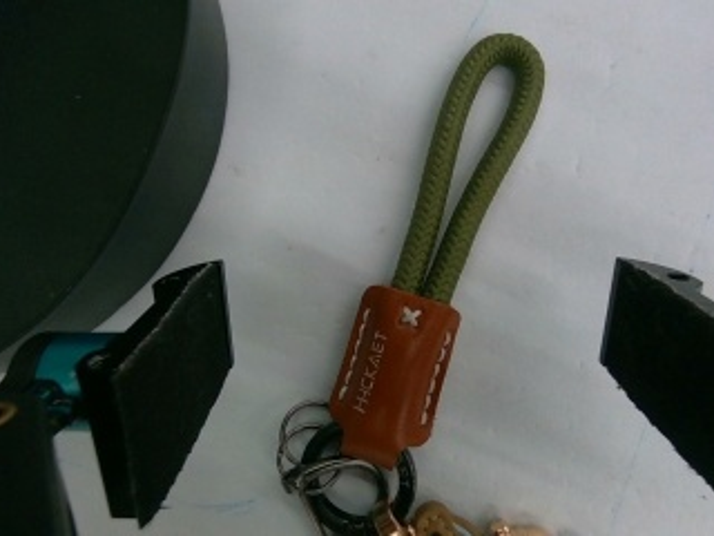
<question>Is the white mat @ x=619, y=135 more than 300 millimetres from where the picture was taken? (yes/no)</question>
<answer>no</answer>
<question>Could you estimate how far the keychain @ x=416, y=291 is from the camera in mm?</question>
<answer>Approximately 112 millimetres.</answer>
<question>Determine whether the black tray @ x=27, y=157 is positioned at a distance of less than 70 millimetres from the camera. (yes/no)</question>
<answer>no</answer>
